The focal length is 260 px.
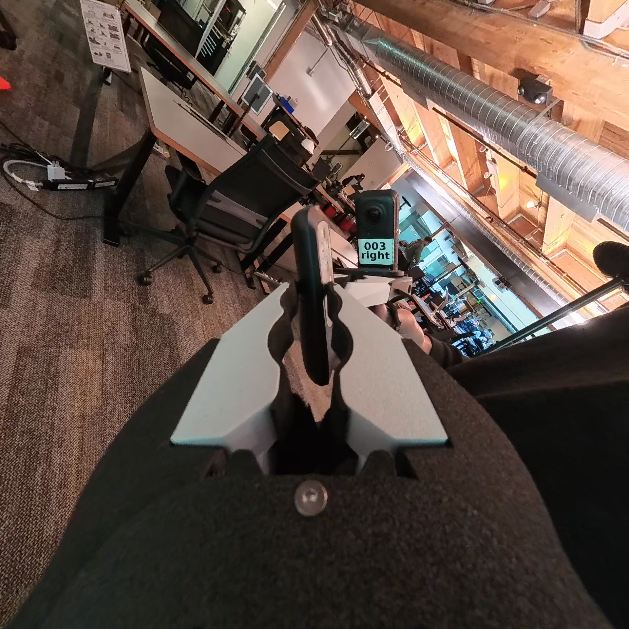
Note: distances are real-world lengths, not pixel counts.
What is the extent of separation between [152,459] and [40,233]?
1820mm

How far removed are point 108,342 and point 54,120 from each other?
1.83 m

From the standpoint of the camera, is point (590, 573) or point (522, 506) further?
point (590, 573)

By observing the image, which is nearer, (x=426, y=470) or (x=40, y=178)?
(x=426, y=470)

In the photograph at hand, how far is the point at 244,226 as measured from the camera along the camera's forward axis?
1.59 meters

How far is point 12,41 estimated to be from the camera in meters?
1.91

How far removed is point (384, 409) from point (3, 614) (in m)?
1.18

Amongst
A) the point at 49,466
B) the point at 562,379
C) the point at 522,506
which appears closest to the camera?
the point at 522,506

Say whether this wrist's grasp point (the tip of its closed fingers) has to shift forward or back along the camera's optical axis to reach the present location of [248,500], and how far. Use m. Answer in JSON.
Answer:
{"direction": "back", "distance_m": 0.103}

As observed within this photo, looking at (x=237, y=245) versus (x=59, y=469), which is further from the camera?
(x=237, y=245)

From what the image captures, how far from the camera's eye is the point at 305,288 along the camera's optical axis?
0.14 meters

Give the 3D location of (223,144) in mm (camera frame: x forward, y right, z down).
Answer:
(1691, -585, -1091)

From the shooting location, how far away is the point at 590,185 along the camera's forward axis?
2.27 meters

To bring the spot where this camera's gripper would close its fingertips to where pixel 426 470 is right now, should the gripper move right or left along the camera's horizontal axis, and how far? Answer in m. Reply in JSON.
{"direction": "right", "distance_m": 0.025}

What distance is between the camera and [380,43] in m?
3.98

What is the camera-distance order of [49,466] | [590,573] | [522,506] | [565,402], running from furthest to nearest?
[49,466] → [565,402] → [590,573] → [522,506]

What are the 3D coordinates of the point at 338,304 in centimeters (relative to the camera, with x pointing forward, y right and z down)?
(11.8, 1.1, -0.5)

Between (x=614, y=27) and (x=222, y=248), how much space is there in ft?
11.29

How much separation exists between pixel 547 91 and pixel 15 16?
15.143ft

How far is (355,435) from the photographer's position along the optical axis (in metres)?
0.07

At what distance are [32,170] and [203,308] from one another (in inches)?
45.36

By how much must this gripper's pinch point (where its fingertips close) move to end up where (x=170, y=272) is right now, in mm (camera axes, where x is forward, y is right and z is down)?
(1589, -950, -266)

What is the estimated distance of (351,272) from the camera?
270mm

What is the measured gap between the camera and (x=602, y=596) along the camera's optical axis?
0.12 meters

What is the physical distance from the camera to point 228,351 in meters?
0.09

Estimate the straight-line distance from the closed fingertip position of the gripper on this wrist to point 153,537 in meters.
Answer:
0.12

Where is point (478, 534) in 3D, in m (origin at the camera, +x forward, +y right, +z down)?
(0.045, 0.028, 0.038)
